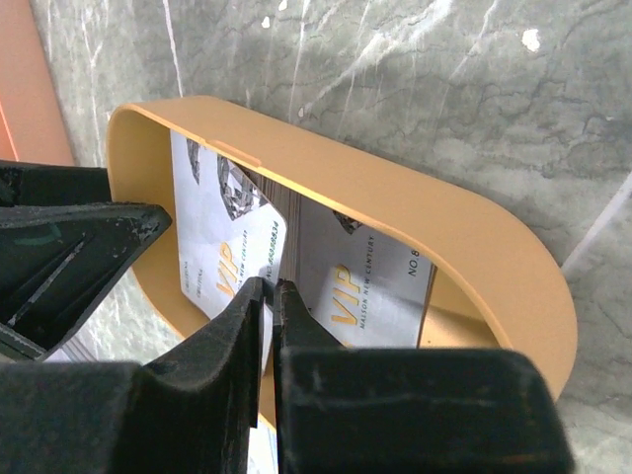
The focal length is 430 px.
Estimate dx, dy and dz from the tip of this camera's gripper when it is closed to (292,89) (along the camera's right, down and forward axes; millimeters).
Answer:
(6, -72, 9)

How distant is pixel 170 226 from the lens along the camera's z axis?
0.702ft

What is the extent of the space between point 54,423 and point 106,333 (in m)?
0.500

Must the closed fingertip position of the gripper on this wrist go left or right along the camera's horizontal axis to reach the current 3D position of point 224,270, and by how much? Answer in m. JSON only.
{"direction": "left", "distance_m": 0.021}

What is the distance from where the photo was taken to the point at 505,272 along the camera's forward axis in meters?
0.092

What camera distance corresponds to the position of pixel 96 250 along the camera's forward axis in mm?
182

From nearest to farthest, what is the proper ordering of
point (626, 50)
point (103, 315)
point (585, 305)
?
point (626, 50), point (585, 305), point (103, 315)

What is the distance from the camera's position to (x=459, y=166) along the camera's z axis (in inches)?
4.86

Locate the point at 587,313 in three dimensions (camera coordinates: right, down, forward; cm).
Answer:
(6.9, 1.9, 11.3)

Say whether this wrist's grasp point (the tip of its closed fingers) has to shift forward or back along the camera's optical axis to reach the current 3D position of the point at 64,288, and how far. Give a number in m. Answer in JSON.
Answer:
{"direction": "forward", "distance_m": 0.030}

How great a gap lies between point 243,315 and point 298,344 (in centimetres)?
2.2

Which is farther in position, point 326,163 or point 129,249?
point 129,249

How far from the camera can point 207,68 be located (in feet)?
0.620

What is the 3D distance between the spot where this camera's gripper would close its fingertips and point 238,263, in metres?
0.017

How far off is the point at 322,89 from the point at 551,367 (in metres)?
0.107

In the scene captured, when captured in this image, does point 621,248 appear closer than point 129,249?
Yes

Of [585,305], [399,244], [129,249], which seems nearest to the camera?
[585,305]

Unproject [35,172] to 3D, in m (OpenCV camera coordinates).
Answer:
(-0.144, -0.033, 0.209)

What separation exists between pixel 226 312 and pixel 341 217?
0.060 metres

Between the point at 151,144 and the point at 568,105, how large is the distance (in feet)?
0.507

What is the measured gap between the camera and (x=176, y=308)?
206mm

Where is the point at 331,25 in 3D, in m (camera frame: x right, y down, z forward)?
(0.005, -0.068, 0.137)

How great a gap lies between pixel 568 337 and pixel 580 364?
0.024m

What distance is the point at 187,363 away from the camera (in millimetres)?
75

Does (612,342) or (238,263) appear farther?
(238,263)

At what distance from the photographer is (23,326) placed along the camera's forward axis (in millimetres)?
168

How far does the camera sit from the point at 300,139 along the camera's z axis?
0.443ft
